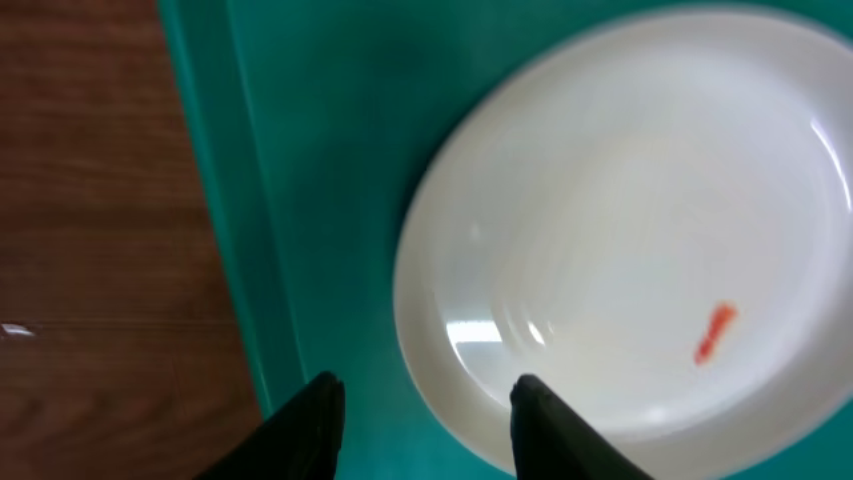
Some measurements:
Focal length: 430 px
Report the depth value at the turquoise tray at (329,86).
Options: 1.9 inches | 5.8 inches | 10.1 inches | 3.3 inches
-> 5.8 inches
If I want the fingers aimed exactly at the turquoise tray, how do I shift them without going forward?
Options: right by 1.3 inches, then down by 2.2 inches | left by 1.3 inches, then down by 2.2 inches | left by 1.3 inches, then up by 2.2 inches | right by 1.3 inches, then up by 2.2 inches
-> left by 1.3 inches, then up by 2.2 inches
